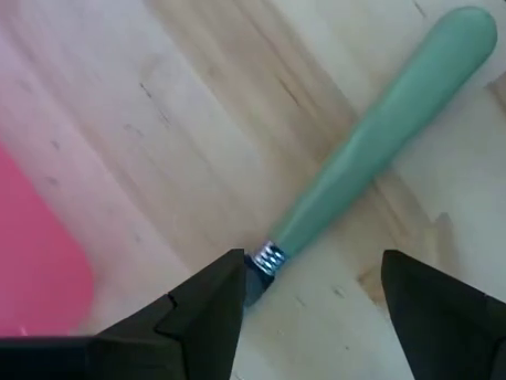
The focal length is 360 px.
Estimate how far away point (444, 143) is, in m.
0.11
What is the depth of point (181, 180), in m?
0.12
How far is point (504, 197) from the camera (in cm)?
11.8
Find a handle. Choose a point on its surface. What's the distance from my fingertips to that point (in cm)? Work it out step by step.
Where the fingertips would meet: at (315, 264), depth ≈ 11.0 cm
Handle: at (457, 45), depth ≈ 10.3 cm
Forward = object depth - fingertip depth = 10.3 - 11.0 = -0.7 cm
Right of the fingertips ≈ 4.1 cm
Down from the fingertips ≈ -6.4 cm
Total distance = √(forward² + right² + down²) = √((-0.7)² + 4.1² + (-6.4)²) = 7.6 cm
